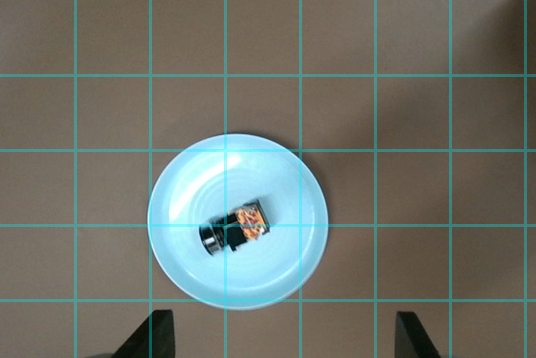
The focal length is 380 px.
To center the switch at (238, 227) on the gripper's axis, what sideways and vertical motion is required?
left: 0.061 metres, up: 0.004 metres
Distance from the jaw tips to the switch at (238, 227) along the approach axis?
0.214 metres
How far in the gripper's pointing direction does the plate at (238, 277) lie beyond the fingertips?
0.244 metres
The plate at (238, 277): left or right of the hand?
left
